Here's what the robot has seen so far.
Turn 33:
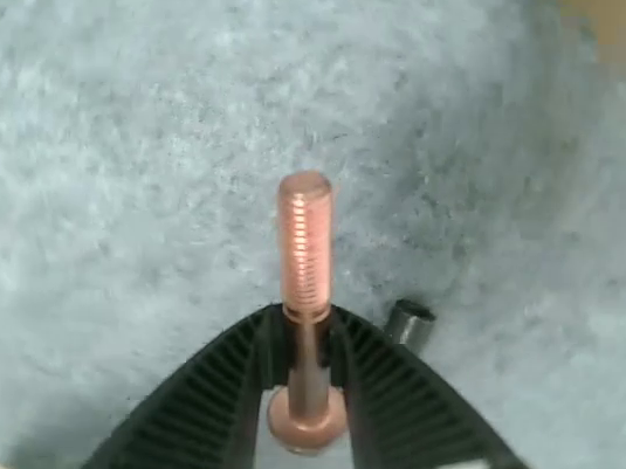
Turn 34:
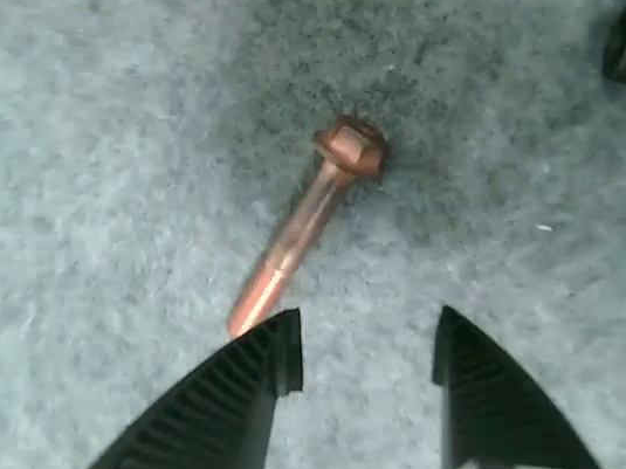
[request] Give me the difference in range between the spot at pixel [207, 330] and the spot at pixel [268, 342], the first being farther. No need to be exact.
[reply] 2 inches
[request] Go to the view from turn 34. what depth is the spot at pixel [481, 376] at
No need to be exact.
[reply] 4 inches
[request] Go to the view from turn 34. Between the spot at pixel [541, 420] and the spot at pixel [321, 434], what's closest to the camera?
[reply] the spot at pixel [541, 420]
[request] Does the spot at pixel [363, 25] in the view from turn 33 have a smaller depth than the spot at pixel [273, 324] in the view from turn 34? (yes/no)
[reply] no
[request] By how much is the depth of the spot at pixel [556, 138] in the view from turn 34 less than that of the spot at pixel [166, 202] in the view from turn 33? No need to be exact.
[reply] 2 inches
